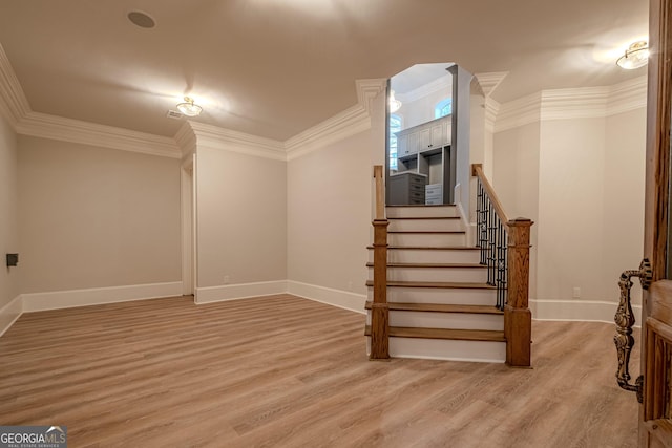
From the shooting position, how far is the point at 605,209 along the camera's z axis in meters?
3.58

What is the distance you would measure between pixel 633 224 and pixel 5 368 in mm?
6303

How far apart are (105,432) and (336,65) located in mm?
3377

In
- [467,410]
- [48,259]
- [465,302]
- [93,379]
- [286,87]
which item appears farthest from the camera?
[48,259]

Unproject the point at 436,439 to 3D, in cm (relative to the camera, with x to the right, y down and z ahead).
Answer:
(53, 114, 154)

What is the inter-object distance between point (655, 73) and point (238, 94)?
3.69 m

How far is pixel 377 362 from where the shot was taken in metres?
2.44

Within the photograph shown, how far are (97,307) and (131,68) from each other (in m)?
3.40

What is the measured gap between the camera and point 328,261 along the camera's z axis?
15.1ft

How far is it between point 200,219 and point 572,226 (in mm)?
5226

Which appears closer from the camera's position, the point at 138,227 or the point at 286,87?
the point at 286,87

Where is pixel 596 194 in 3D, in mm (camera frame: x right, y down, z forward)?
(3256, -367, 3609)

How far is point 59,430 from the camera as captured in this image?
159 centimetres

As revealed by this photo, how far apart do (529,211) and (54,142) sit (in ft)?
22.2

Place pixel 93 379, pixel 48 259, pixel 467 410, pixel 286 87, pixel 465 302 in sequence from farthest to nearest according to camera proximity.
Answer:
pixel 48 259
pixel 286 87
pixel 465 302
pixel 93 379
pixel 467 410

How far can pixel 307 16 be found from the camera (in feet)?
7.57

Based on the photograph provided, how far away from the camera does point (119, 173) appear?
4723 mm

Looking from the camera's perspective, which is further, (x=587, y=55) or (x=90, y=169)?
(x=90, y=169)

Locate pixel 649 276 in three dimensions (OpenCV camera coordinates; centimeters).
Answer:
(90, 15, 83)

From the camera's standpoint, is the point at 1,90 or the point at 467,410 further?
the point at 1,90

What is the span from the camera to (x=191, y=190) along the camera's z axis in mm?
5383

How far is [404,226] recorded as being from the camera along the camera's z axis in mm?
3818

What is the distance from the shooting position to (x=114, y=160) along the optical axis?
185 inches
